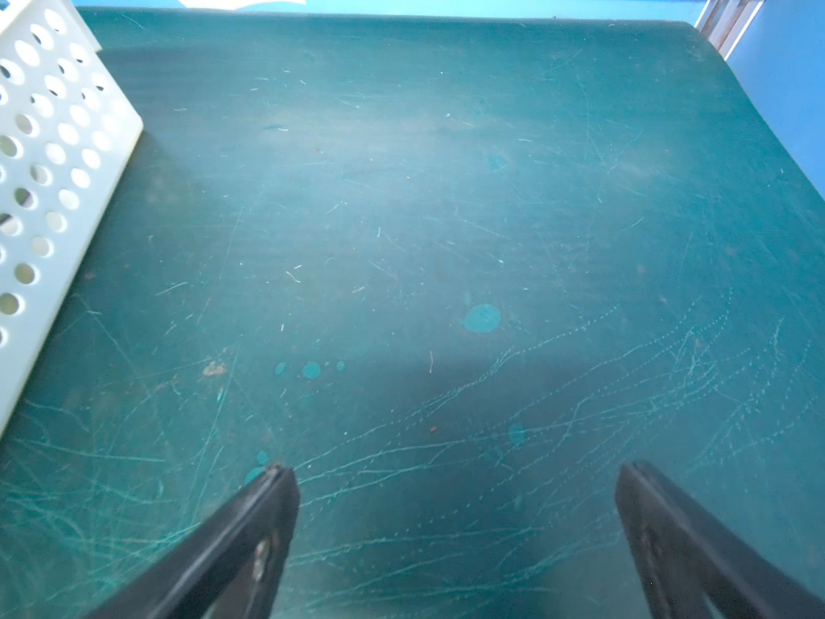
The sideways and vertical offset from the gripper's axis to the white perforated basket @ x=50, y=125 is 199 millimeters to the left and 81 millimeters up.
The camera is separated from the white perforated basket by 170 millimeters.
